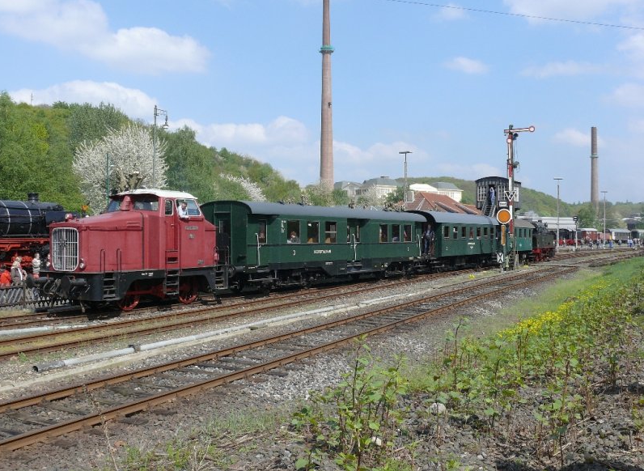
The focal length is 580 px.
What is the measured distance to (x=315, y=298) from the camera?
1964 centimetres

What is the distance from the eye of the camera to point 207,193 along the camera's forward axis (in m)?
60.7

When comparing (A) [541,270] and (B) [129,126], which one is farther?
(B) [129,126]

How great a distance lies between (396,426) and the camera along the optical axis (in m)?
6.85

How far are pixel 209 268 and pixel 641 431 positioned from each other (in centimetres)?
1358

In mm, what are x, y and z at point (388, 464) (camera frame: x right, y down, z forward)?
(605, 2072, 5280)

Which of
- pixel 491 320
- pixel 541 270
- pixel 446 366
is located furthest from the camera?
pixel 541 270

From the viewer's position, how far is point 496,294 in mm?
21636

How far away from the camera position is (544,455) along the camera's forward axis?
20.6ft

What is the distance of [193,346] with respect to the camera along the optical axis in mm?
11896

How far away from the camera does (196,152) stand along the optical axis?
67.7 metres

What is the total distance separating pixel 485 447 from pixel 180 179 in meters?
59.8

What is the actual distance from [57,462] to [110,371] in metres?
4.06

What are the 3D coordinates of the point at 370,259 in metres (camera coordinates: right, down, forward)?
(2.09, 1.04, 25.33)

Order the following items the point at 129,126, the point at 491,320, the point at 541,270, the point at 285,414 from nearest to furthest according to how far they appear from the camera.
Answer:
the point at 285,414 → the point at 491,320 → the point at 541,270 → the point at 129,126

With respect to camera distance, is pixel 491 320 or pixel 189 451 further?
pixel 491 320

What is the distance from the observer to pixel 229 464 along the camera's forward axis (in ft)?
19.1

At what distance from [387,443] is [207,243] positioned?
506 inches

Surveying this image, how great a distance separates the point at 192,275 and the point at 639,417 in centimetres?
1332

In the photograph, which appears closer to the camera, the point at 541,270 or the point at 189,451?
the point at 189,451

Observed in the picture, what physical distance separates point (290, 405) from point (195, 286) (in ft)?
35.3

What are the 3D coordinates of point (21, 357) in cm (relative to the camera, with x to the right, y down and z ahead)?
(-546, 221, 1056)

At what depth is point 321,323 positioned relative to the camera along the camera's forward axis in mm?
14845
